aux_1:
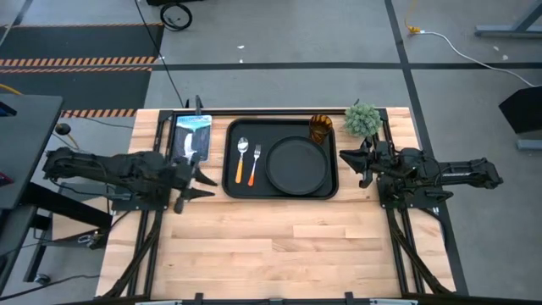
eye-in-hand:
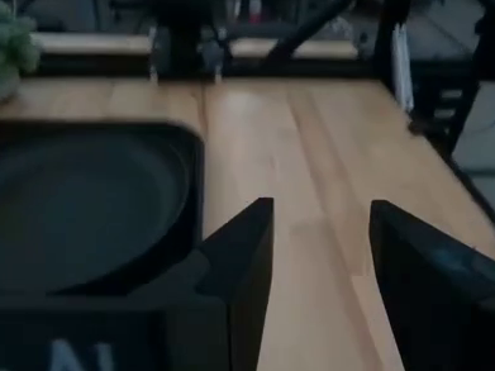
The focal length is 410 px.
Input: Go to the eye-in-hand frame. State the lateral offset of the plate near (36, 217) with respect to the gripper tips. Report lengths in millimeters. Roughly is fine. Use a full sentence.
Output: The sideways correction needed to align the end effector with the plate near (36, 217) is 270mm left.
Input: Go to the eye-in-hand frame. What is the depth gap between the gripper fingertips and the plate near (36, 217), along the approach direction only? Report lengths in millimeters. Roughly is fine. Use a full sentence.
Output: The forward offset of the plate near (36, 217) from the gripper's fingertips along the gripper's pointing direction is 266mm.
